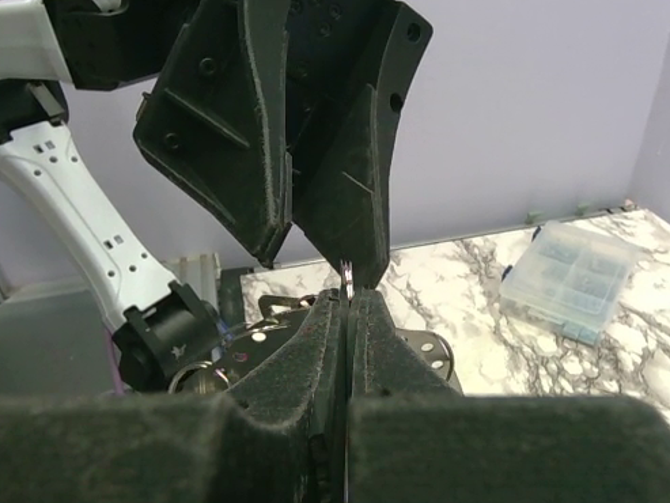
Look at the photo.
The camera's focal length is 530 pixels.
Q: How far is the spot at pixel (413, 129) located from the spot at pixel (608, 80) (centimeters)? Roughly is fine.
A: 34
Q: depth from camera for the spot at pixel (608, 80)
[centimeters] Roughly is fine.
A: 81
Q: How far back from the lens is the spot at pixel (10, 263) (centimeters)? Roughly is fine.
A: 76
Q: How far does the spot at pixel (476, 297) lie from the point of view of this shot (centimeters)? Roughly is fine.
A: 72
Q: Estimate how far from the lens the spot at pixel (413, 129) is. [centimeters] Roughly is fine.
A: 78
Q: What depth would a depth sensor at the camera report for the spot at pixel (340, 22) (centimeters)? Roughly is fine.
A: 21
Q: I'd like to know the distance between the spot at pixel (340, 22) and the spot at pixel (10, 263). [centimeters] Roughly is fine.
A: 72
